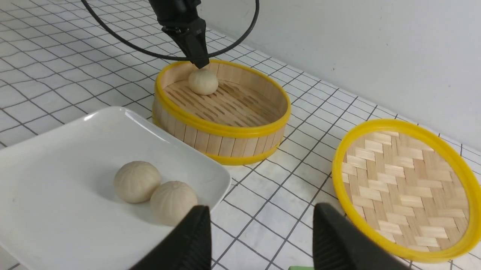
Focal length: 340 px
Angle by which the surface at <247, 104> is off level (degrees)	1 degree
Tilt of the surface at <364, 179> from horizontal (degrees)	25 degrees
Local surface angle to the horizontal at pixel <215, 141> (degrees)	89 degrees
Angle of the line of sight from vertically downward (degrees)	56 degrees
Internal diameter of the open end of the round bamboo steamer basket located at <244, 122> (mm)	206 millimetres
